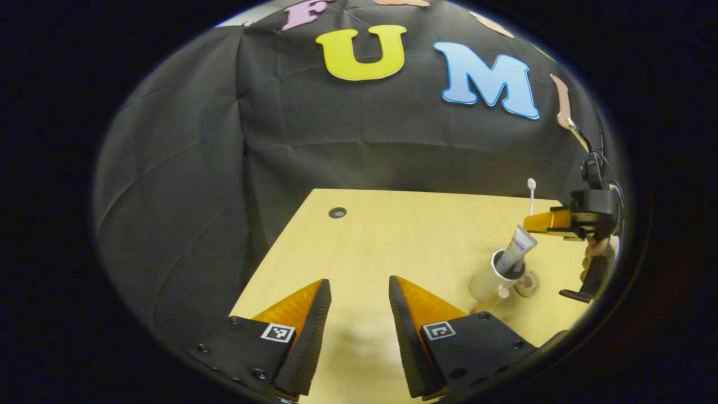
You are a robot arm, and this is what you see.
(1) how far away is the spot at (451, 266) from the camera in this shot
Solution: 33.7 cm, roughly.
(2) Find a desk. Give the pixel, then the depth in centimeters.
Solution: (404, 235), 44.1 cm
